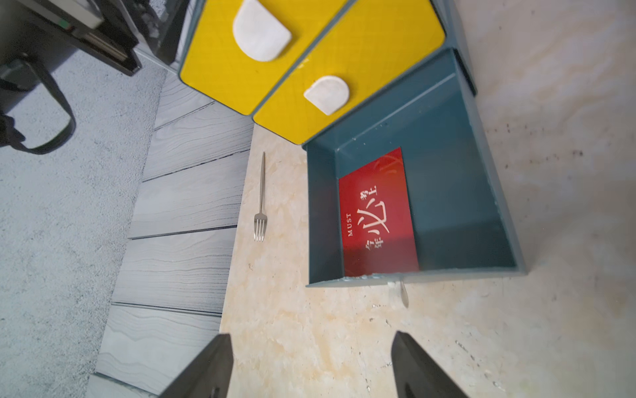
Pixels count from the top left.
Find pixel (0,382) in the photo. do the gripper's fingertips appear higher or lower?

higher

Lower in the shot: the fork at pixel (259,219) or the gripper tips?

the gripper tips

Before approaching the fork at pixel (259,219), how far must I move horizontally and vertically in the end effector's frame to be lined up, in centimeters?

12.1 centimeters to the left and 14.3 centimeters down

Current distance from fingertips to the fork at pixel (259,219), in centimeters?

40.7 centimeters

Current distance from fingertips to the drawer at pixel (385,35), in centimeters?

19.3 centimeters

